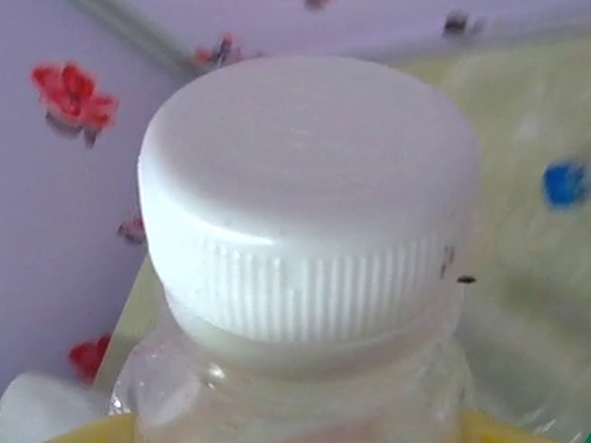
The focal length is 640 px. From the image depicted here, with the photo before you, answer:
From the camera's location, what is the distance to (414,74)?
602 millimetres

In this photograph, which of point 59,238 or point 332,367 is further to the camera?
point 59,238

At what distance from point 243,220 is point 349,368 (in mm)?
24

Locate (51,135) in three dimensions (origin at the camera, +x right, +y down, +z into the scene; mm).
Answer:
(-298, -105, 763)

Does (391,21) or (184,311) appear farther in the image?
(391,21)

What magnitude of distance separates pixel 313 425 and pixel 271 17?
670mm

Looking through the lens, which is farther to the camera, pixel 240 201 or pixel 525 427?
pixel 525 427

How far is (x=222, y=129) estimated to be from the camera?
81 millimetres

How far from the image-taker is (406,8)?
609mm

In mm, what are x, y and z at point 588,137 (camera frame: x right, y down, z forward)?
(211, -61, 457)

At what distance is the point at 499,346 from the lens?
17.23 inches

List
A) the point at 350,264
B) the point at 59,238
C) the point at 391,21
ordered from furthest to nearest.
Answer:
the point at 59,238 > the point at 391,21 > the point at 350,264

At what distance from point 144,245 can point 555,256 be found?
57.2cm

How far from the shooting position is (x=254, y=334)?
0.075m

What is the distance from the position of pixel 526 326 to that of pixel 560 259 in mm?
51

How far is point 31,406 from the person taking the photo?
63.1cm

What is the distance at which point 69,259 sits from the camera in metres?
0.789

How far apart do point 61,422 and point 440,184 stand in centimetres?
59.2

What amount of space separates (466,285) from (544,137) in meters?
0.127

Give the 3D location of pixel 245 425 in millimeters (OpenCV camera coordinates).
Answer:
(-7, 27, 84)

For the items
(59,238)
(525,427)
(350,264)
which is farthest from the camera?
(59,238)

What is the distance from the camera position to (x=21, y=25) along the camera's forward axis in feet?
2.389

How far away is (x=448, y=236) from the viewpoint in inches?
2.88
